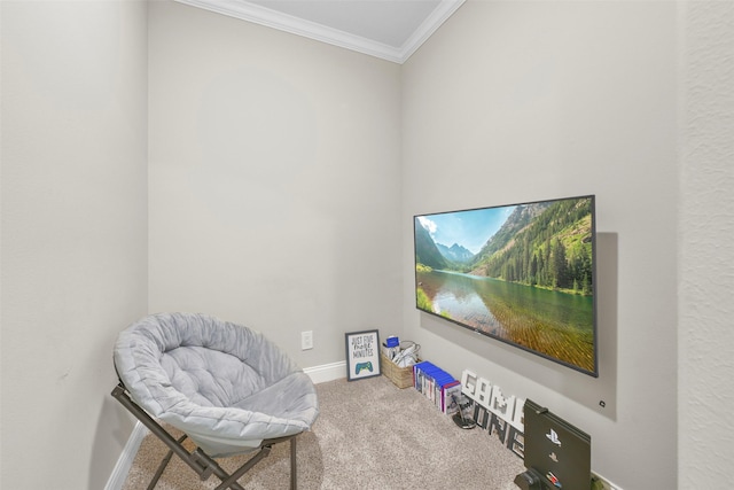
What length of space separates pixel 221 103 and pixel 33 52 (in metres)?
1.34

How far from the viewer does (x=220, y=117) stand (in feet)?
7.06

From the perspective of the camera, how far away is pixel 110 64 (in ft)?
4.54

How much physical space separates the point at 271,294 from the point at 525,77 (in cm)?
206

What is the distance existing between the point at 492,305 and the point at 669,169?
3.11ft

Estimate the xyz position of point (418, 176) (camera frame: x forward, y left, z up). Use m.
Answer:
(2.53, -0.41, 0.55)

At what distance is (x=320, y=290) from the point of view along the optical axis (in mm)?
2445

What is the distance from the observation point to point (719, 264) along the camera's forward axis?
12.8 inches

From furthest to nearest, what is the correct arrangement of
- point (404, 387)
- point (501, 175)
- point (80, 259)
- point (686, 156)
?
point (404, 387) > point (501, 175) > point (80, 259) > point (686, 156)

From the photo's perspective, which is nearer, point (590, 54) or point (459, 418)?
point (590, 54)

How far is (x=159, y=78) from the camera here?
2.01 m

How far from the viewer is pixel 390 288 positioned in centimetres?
271

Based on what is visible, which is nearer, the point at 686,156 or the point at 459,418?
the point at 686,156

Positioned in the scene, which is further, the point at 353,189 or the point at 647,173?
the point at 353,189

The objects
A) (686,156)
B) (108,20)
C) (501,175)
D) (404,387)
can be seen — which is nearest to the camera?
(686,156)

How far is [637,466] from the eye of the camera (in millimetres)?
1238

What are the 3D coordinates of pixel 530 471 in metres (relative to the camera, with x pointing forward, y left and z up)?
(1.45, -0.75, -1.03)

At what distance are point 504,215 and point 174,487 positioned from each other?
2.02 m

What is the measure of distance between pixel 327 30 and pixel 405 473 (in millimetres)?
2889

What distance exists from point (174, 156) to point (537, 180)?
84.7 inches

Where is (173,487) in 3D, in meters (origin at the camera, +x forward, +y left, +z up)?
(1.42, 0.86, -1.08)

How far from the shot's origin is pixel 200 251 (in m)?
2.10

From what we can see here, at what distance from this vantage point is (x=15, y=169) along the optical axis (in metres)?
0.80
